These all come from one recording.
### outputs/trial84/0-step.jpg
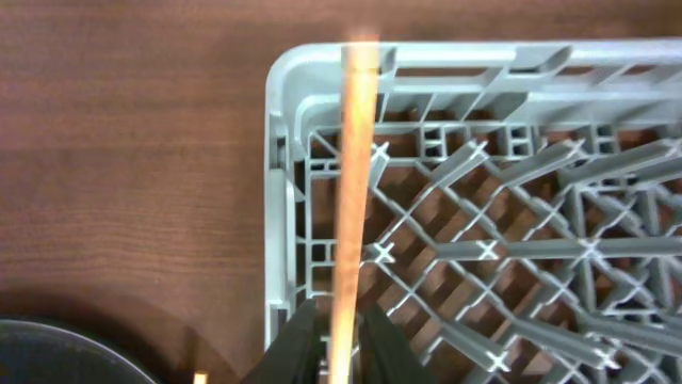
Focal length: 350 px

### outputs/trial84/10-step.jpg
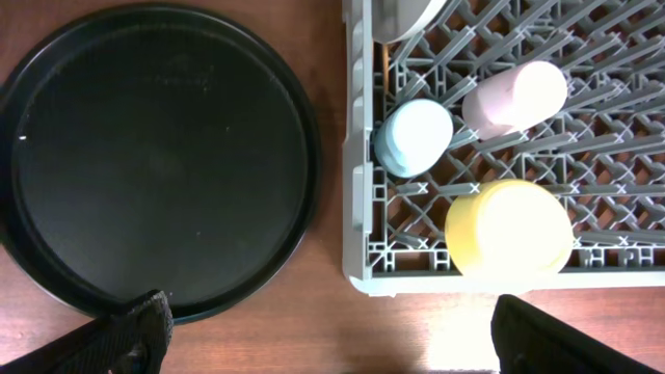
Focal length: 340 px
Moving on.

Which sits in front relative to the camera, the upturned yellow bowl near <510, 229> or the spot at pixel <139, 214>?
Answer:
The upturned yellow bowl near <510, 229>.
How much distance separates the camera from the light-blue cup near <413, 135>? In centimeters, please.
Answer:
31.4 cm.
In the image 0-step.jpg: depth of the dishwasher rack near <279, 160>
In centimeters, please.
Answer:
18.6 cm.
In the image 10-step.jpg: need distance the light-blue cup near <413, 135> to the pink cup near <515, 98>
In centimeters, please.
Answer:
11.0 cm.
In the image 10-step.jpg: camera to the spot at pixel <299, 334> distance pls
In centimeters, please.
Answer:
39.7 cm.
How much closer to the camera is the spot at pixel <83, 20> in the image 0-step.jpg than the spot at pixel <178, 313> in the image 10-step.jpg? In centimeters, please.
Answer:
6.8 cm.
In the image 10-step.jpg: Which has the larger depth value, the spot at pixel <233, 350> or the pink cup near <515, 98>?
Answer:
The spot at pixel <233, 350>.
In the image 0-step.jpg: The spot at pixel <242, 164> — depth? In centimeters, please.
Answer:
28.4 cm.
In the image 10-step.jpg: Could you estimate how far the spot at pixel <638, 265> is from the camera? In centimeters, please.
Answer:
42.1 cm.
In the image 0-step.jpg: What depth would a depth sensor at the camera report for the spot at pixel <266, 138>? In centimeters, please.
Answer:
17.9 cm.
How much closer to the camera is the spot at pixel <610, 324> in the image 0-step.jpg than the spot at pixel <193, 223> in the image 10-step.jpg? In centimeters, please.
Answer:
16.5 cm.
